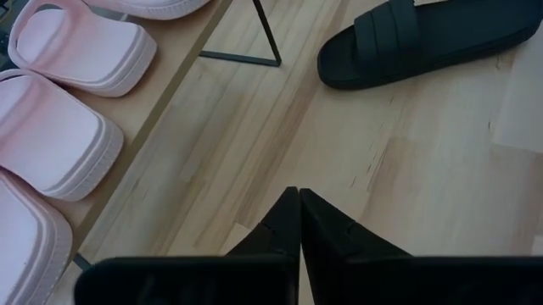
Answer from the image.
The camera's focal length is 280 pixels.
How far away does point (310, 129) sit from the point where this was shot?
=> About 35.8 cm.
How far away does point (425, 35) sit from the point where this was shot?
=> About 32.6 cm.
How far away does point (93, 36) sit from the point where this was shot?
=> About 27.9 cm.
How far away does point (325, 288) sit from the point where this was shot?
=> About 7.0 cm.
